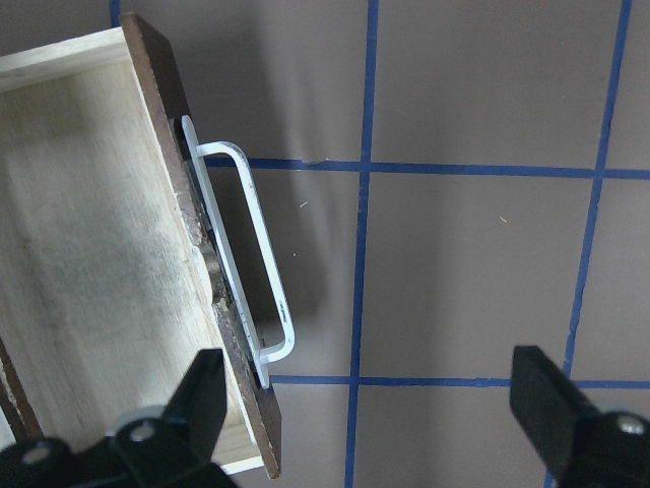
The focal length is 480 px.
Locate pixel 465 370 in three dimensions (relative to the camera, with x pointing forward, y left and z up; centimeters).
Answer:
(52.9, -14.8, -14.2)

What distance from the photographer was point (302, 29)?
44.6cm

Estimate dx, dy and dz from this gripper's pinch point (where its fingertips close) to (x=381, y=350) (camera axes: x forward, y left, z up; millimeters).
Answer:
(363, -42, -79)

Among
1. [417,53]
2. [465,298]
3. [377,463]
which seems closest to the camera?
[417,53]

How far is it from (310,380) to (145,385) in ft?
0.625

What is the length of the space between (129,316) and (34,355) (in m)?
0.085

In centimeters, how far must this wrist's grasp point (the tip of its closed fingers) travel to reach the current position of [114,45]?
25.8

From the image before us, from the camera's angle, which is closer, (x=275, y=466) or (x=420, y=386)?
(x=275, y=466)

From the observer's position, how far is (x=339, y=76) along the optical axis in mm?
456

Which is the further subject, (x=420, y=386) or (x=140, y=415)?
(x=420, y=386)

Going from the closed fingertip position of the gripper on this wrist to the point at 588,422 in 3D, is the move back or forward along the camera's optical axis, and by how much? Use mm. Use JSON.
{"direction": "back", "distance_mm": 53}

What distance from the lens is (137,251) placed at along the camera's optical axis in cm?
36.9

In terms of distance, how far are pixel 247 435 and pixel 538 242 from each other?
34.3 cm

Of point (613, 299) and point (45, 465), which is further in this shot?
point (613, 299)

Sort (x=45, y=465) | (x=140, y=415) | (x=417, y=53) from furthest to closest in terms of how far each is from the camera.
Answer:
(x=417, y=53) > (x=140, y=415) > (x=45, y=465)

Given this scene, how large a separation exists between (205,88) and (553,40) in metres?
0.335

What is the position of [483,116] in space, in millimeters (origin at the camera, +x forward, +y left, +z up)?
(466, -149, 124)

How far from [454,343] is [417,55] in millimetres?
301

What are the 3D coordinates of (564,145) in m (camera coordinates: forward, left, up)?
(0.473, -0.231, 0.097)

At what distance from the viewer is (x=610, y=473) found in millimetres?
79

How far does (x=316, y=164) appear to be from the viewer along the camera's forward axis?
0.475 metres

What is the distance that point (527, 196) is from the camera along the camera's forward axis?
48.5 cm

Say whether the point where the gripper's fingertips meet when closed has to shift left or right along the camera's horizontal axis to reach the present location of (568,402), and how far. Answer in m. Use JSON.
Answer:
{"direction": "right", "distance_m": 0.044}

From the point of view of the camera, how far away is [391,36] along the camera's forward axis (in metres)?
0.449

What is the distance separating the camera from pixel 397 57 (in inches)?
17.84

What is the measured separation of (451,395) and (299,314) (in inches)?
7.74

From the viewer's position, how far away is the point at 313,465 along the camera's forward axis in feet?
1.814
